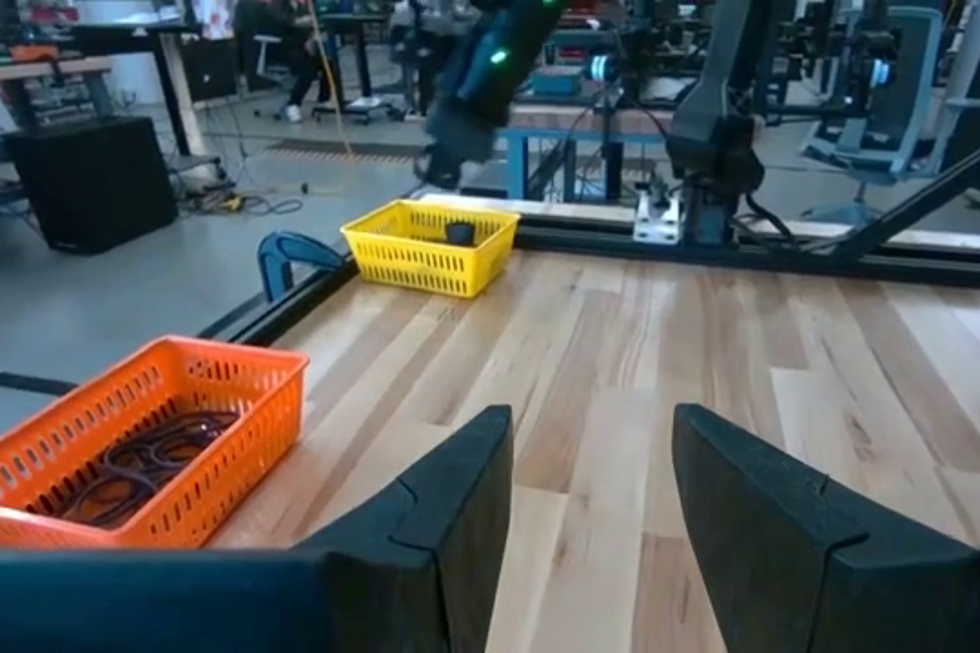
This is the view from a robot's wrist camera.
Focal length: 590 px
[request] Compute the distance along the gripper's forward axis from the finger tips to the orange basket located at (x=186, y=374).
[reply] 25.8 cm ahead.
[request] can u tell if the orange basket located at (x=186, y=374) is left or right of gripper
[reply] I'm going with left.
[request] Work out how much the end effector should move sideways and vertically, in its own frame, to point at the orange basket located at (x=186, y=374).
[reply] It's 25.1 cm to the left and 10.4 cm down.
